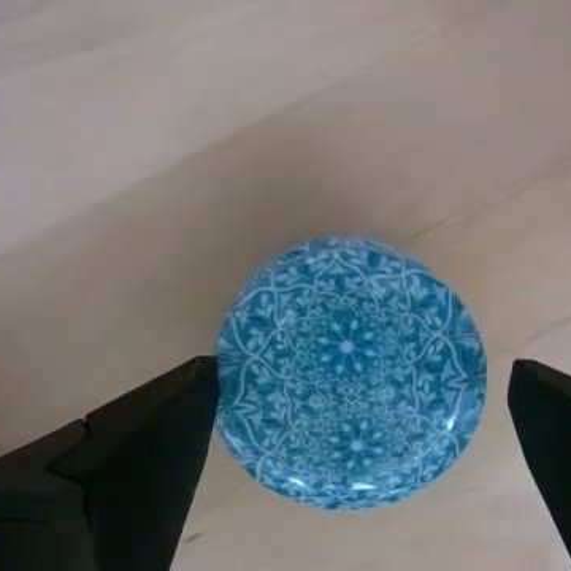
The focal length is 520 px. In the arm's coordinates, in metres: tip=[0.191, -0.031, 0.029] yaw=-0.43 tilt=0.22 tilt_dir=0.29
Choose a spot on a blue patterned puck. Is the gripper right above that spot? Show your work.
Blue patterned puck: at (348, 373)
Where the gripper would land: (356, 373)
Error right in the image: about -0.002 m
Error up in the image: about -0.001 m
Image right, in the arm's axes = (cos(yaw), sin(yaw)) = (cos(-0.43), sin(-0.43)) = (0.909, -0.417)
Image up, in the arm's axes = (-sin(yaw), cos(yaw)) = (0.417, 0.909)
Move = error right * image right + error up * image up = -0.002 * (0.909, -0.417) + (-0.001) * (0.417, 0.909) = (-0.002, 0.000) m
Goal = tip + move = (0.191, -0.031) + (-0.002, 0.000) = (0.189, -0.031) m
Distance to move = sqrt((-0.002)^2 + 0.000^2) = 0.002 m
Lined up (within 0.02 m)? 0.002 < 0.02, so yes
